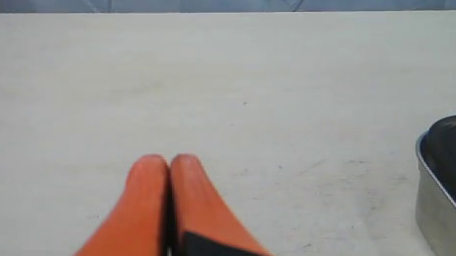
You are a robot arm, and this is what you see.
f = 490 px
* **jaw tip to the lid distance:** 27 cm
